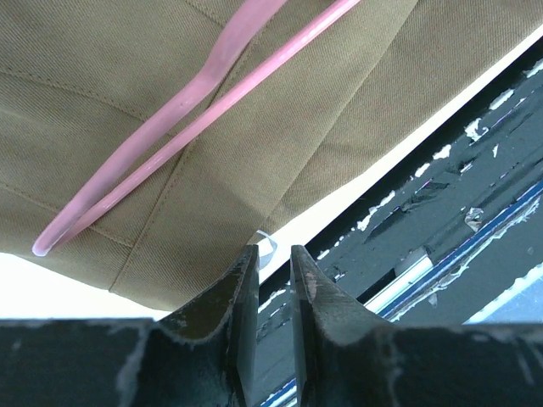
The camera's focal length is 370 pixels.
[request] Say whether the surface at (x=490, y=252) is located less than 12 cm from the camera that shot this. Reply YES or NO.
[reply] NO
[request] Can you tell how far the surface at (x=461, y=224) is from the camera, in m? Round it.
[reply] Roughly 0.19 m
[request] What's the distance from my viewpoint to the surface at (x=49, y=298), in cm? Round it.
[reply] Roughly 16 cm
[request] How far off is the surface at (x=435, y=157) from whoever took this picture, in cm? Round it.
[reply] Roughly 17 cm
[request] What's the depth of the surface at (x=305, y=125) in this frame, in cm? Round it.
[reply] Roughly 13 cm
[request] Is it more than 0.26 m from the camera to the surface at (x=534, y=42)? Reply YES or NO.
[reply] NO
